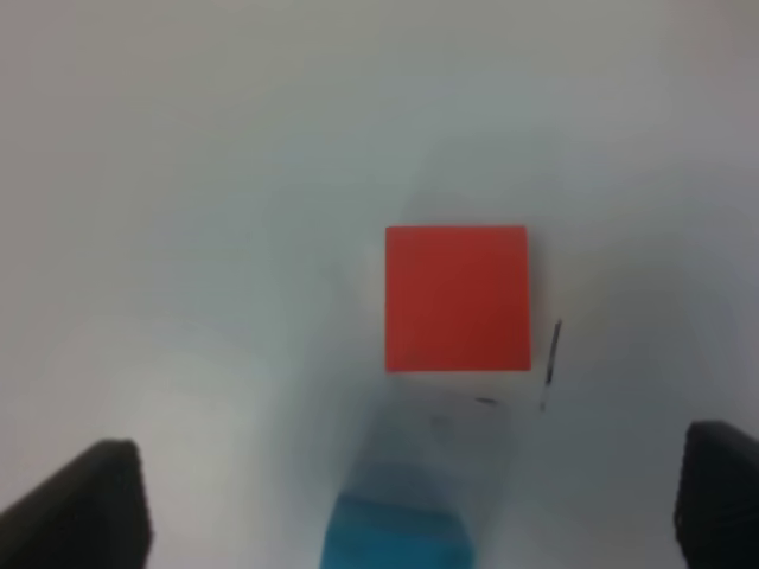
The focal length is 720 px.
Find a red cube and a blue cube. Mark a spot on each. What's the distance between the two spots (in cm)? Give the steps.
Red cube: at (457, 300), depth ≈ 19.4 cm
Blue cube: at (399, 534), depth ≈ 19.0 cm
Gap in the image plane ≈ 6.3 cm
Depth gap = 19.4 − 19.0 = 0.4 cm
Distance = √(gap in the image plane² + depth gap²) = √(6.3² + 0.4²) = 6.3 cm
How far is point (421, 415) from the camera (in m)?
0.229
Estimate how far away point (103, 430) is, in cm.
22.7
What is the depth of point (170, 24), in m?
0.245
